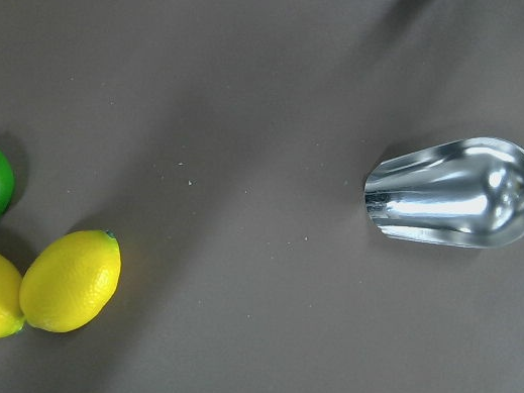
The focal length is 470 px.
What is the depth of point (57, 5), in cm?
42.0
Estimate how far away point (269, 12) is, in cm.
43.4
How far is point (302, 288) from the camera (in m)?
0.428
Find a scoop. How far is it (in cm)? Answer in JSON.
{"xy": [470, 193], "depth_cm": 41.9}
